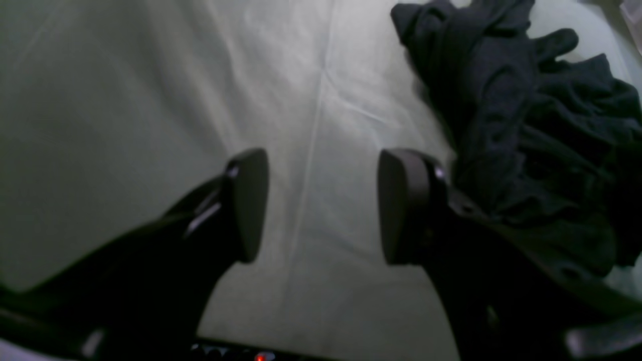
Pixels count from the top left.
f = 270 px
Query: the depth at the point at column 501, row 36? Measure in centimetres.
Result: around 30.2 centimetres
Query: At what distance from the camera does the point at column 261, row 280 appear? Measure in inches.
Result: around 7.7 inches
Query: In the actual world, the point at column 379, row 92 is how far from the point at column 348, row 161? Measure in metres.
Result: around 0.090 metres
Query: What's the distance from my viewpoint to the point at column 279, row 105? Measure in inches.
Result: around 9.8 inches
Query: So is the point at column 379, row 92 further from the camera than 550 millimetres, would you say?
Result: no
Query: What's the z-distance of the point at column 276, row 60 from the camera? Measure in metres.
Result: around 0.264 metres
